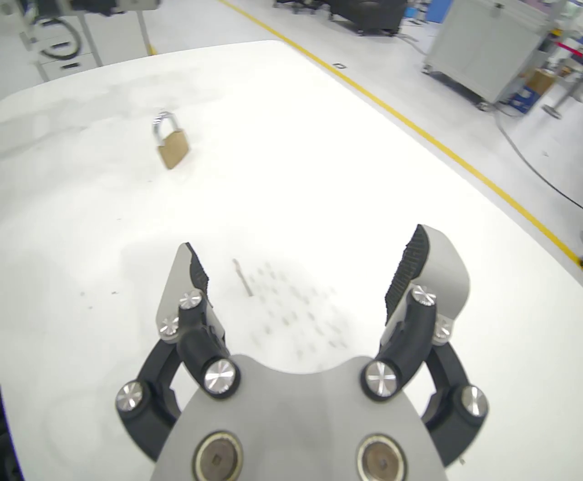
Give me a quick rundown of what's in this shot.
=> An open two-finger gripper is over a scuffed white table with a brass-coloured padlock on it, and a workshop floor with equipment is visible behind.
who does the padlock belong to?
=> Can't tell who owns it from the photo.
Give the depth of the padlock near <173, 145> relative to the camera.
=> ~27.1 centimetres.
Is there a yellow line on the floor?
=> Yes, there is.
